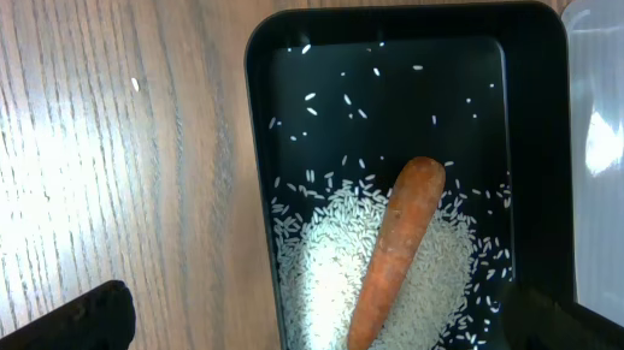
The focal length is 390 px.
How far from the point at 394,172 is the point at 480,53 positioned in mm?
97

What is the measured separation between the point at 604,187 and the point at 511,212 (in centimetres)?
6.1

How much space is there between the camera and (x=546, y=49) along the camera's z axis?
229 millimetres

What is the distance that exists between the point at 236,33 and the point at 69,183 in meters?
0.12

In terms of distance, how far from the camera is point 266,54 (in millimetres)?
216

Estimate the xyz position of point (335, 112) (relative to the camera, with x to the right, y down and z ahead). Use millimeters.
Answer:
(14, -37, 232)

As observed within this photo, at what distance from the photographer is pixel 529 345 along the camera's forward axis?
81 millimetres

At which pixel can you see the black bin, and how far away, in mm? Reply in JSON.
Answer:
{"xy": [407, 34], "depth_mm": 233}

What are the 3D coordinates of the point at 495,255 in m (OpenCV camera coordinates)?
(0.129, 0.056, 0.274)

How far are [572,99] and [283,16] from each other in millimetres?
216

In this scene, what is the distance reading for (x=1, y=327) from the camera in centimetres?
20.5

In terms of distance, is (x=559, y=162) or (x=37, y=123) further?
(x=559, y=162)

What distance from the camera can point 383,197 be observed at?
9.69 inches

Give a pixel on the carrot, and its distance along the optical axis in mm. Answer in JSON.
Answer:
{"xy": [398, 250], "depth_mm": 228}

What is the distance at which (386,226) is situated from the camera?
0.23 m

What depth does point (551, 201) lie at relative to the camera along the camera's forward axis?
0.808ft

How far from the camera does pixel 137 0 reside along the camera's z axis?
202 mm

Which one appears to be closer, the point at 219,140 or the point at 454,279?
the point at 219,140

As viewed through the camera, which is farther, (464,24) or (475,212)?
(475,212)
